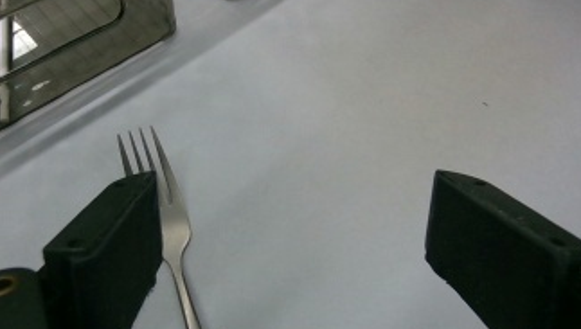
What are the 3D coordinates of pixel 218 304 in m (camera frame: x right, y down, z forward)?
(-0.033, 0.065, 0.177)

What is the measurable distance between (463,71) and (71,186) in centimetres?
24.6

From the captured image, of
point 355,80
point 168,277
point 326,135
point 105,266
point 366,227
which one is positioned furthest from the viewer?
point 355,80

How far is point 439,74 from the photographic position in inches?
10.15

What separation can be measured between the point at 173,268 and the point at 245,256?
3.5 centimetres

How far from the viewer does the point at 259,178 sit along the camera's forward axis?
8.18 inches

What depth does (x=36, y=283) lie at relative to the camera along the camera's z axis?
61 millimetres

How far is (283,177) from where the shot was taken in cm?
21.0

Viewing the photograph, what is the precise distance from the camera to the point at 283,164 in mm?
214

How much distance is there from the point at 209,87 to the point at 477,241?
18.1 centimetres

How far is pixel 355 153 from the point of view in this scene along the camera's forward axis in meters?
0.223

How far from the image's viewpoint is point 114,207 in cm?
7.7

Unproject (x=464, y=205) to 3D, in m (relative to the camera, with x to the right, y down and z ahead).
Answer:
(0.037, 0.009, 0.087)

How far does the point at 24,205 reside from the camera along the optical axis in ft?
0.601

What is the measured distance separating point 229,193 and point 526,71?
21.4 cm

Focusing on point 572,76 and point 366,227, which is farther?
point 572,76

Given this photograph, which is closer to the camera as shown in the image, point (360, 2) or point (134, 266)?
point (134, 266)

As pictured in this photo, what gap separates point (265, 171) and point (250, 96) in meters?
0.050

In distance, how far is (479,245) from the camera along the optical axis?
8.3 centimetres

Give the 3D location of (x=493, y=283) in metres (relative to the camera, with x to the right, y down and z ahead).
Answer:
(0.040, 0.024, 0.080)

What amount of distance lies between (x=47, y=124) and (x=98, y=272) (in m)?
0.176

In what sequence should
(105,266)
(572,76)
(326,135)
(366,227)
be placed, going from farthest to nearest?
1. (572,76)
2. (326,135)
3. (366,227)
4. (105,266)

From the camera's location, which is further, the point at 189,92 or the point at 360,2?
the point at 360,2
